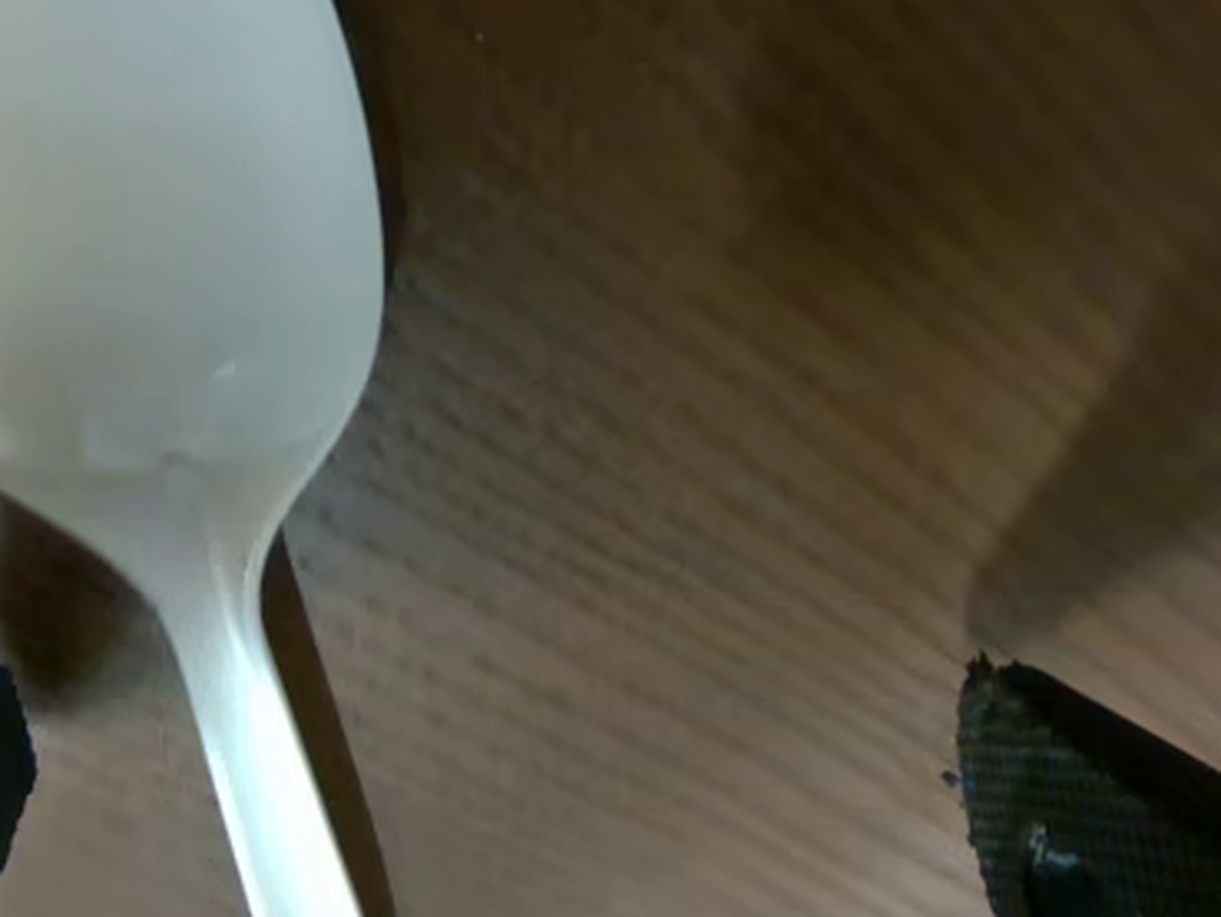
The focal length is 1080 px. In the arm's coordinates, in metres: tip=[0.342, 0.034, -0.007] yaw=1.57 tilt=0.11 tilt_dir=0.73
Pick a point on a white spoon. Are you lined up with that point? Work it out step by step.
White spoon: at (57, 77)
Going straight down, the gripper lands at: (467, 673)
Gap right in the image: about -0.026 m
Gap up in the image: about 0.057 m
Image right, in the arm's axes = (cos(yaw), sin(yaw)) = (cos(1.57), sin(1.57)) = (0.001, 1.000)
Image up, in the arm's axes = (-sin(yaw), cos(yaw)) = (-1.000, 0.001)
Move = gap right * image right + gap up * image up = -0.026 * (0.001, 1.000) + 0.057 * (-1.000, 0.001) = (-0.057, -0.026) m
Goal = tip + move = (0.342, 0.034) + (-0.057, -0.026) = (0.285, 0.008) m
Length of the move = sqrt((-0.057)^2 + (-0.026)^2) = 0.063 m
Lined up (within 0.02 m)? 0.063 >= 0.02, so no
